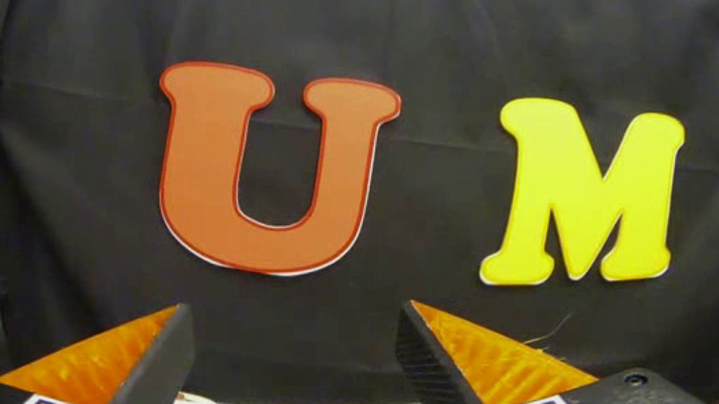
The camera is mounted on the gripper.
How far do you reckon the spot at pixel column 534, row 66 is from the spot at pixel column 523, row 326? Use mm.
426
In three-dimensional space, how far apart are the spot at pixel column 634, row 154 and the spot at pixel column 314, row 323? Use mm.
545
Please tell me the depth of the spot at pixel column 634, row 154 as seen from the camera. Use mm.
583
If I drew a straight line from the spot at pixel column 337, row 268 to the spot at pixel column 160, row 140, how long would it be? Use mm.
300
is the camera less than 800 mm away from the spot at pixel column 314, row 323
yep
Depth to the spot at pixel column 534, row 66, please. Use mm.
565
